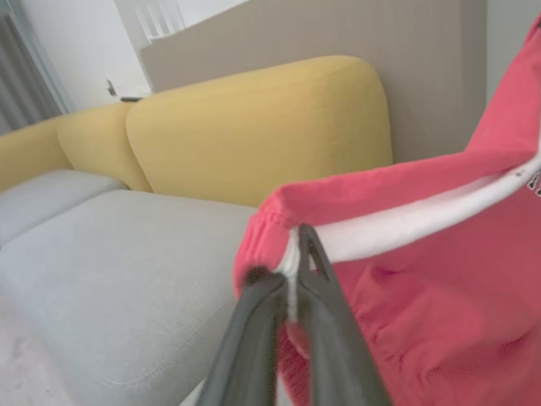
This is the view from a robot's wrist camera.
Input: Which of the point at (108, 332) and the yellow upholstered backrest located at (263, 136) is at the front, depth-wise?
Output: The point at (108, 332)
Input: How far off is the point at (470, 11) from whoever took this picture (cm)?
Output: 74.3 centimetres
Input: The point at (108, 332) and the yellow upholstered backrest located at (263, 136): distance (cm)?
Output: 56.1 centimetres
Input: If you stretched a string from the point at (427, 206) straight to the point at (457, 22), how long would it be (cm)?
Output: 77.9 centimetres
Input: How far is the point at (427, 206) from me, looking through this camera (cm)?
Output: 14.2 centimetres
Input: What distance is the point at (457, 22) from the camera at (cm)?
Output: 69.7 centimetres
